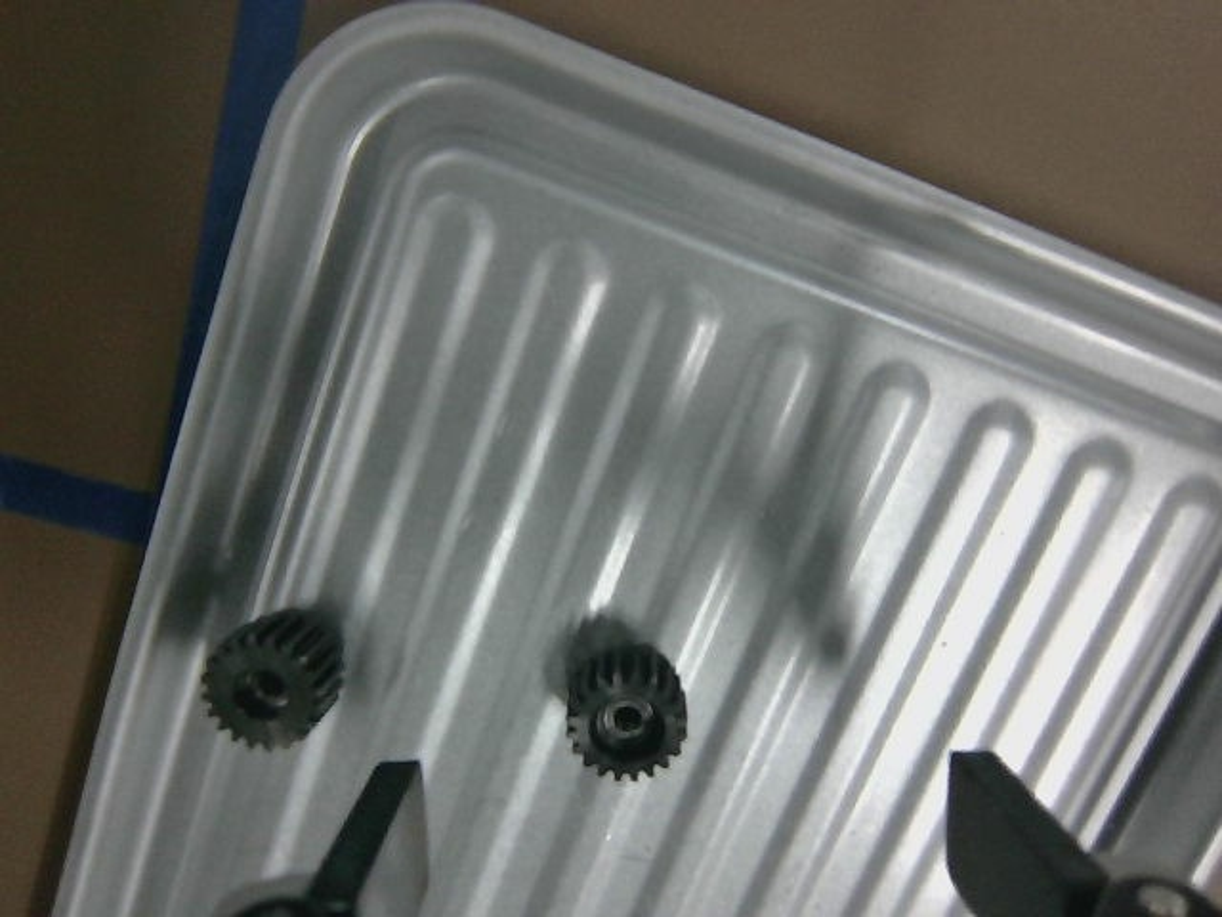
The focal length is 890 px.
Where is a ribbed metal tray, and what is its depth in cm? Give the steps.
Position in the image: (575, 342)
Edges: (182, 437), (1166, 711)
Span in pixels = sqrt((1166 - 182)^2 + (711 - 437)^2) = 1021 px
Actual span ≈ 19.4 cm
Distance = focal length * actual span / span in pixels = 890 * 19.4 / 1021 = 16.9 cm
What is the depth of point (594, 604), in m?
0.166
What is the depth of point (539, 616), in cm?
16.6
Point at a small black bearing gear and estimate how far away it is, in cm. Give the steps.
Position in the image: (273, 677)
Edges: (229, 635), (322, 717)
Span in pixels = sqrt((322 - 229)^2 + (717 - 635)^2) = 124 px
Actual span ≈ 2.1 cm
Distance = focal length * actual span / span in pixels = 890 * 2.1 / 124 = 15.1 cm
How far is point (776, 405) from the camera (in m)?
0.159
